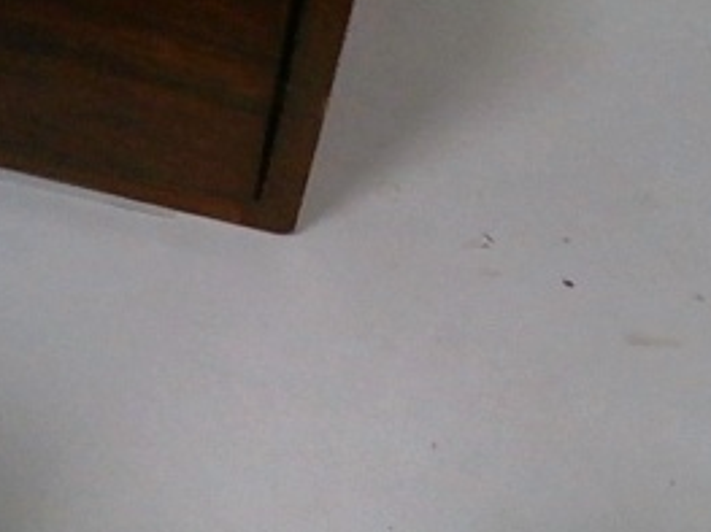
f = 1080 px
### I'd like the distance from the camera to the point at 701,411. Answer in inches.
~13.0in

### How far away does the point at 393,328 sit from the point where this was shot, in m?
~0.324m

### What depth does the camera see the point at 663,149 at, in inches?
~16.2in

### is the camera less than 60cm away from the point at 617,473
yes

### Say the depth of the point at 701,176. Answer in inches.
~16.0in

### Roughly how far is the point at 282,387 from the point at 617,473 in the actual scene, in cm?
~9.8cm

